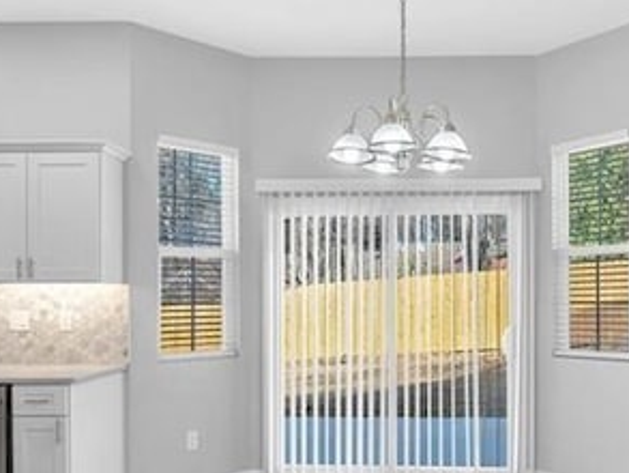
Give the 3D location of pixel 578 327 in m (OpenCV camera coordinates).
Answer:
(1.83, 0.63, 5.48)

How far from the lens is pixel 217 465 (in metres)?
5.64

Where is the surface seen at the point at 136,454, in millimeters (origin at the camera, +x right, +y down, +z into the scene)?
(-1131, 1401, 5255)

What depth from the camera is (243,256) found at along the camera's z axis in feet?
19.5

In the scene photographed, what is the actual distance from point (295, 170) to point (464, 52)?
1471mm

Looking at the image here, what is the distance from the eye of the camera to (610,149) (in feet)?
17.5

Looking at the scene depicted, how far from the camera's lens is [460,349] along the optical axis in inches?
227

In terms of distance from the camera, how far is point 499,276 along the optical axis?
579cm

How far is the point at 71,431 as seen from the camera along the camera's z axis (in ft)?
14.7

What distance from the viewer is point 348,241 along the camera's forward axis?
5.93 meters

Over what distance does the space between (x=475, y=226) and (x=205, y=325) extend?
2.04m

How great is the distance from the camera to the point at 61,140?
5001mm

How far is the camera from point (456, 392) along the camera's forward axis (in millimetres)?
5741

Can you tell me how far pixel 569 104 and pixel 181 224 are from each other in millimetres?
2799

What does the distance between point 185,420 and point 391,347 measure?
152cm

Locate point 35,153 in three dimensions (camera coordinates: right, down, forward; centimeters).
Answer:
(-161, -47, 501)

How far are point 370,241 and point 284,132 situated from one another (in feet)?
3.29

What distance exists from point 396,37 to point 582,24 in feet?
4.03
